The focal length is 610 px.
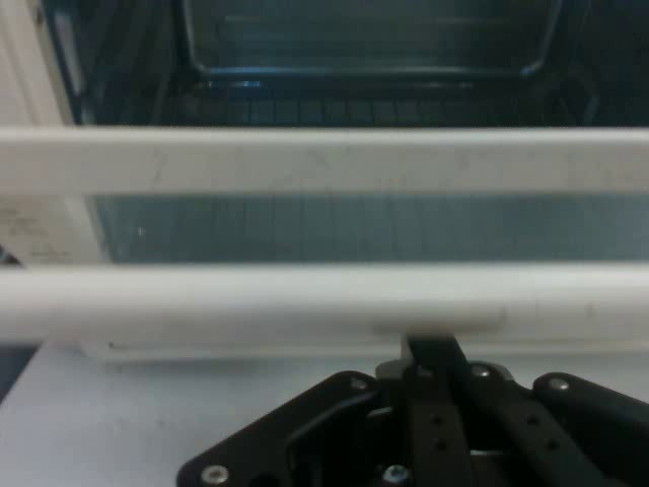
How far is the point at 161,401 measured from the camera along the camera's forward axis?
1.384 ft

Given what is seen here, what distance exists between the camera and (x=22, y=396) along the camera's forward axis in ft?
1.380

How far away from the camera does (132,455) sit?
0.394 meters

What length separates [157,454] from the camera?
0.395 m

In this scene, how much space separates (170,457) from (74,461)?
0.060 metres

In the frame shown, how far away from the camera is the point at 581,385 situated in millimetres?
132

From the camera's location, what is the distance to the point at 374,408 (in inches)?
5.07

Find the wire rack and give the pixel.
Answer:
(345, 112)

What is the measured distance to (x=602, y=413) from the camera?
12.6 cm

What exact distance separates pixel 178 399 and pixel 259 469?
13.48 inches

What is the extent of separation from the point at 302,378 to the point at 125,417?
4.77 inches

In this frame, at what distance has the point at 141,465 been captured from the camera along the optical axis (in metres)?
0.390

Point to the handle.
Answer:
[305,305]

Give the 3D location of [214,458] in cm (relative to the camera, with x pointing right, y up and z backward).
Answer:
(-1.9, -3.6, -10.4)

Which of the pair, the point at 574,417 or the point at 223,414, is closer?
the point at 574,417

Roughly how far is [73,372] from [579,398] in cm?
38.7

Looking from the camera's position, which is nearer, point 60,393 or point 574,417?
point 574,417

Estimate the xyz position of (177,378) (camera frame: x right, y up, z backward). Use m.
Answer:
(-0.104, -0.096, -0.434)
